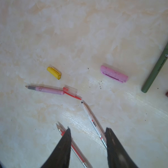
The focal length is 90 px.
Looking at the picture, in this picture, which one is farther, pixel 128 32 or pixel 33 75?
pixel 33 75

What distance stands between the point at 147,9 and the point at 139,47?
70 mm

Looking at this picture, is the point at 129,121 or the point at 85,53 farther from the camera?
the point at 85,53

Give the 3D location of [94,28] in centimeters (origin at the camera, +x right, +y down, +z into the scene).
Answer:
(2.4, -11.8, 20.8)

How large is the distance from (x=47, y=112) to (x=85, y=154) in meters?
0.13

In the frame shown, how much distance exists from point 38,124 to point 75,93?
0.14 metres

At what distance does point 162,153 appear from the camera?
0.557 ft

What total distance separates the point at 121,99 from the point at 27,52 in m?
0.28

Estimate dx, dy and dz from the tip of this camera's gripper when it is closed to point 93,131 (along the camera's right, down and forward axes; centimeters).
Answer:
(1.9, 5.3, 11.8)

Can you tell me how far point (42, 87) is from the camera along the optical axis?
252 mm

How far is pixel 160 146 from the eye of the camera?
0.559ft

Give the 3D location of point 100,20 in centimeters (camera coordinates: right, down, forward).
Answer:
(3.6, -13.3, 20.4)

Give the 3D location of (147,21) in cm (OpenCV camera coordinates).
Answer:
(12.4, -11.4, 17.2)

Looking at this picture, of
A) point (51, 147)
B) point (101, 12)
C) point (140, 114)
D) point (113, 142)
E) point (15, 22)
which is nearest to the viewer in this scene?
point (113, 142)

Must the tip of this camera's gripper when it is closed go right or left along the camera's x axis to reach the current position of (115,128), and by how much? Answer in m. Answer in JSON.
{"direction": "right", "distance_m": 0.063}

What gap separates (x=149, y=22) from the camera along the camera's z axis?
0.560 ft

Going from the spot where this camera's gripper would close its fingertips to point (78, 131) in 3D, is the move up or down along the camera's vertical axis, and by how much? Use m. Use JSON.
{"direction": "down", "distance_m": 0.058}

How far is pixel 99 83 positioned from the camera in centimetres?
20.7

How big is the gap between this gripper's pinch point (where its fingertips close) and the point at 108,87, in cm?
12.2

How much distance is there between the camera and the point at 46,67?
10.01 inches

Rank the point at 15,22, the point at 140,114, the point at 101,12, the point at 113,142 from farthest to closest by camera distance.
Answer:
1. the point at 15,22
2. the point at 101,12
3. the point at 140,114
4. the point at 113,142

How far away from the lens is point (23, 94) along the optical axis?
11.17 inches

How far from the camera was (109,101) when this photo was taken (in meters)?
0.20

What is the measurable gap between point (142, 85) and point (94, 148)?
16.3 cm

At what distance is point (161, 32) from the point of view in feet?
0.54
